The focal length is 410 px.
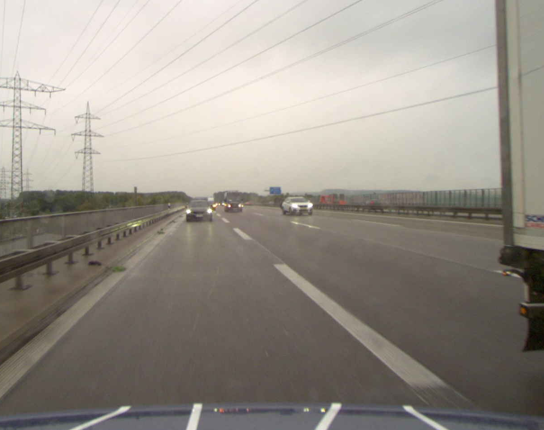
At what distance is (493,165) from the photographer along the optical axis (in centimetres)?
385

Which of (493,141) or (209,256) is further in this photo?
(209,256)

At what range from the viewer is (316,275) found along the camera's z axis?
30.5ft

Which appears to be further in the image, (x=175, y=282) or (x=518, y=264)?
(x=175, y=282)

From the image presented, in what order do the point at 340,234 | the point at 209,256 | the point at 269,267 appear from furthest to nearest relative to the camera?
the point at 340,234 → the point at 209,256 → the point at 269,267

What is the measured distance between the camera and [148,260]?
10.7 metres

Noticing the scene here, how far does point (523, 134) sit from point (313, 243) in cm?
1227

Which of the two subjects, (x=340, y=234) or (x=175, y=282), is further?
(x=340, y=234)

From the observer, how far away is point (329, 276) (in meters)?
9.28

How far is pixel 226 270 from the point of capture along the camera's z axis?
32.6ft

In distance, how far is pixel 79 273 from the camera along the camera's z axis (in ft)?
27.1

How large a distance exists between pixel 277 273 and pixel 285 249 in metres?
4.11

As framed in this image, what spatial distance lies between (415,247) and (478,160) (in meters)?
1.45

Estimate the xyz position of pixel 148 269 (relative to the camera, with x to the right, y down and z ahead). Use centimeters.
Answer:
(-300, 132, 938)

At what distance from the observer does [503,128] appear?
147 inches

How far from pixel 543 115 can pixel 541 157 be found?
30cm

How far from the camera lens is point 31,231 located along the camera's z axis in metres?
8.38

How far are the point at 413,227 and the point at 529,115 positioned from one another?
2.00 meters

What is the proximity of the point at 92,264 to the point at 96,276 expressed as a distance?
142 centimetres

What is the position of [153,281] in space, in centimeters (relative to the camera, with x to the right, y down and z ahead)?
(-247, 136, 806)

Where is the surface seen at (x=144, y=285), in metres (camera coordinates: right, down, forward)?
(-2.53, 1.37, 7.67)

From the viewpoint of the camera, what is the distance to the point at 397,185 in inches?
216

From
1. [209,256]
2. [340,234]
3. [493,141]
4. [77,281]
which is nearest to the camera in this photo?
[493,141]
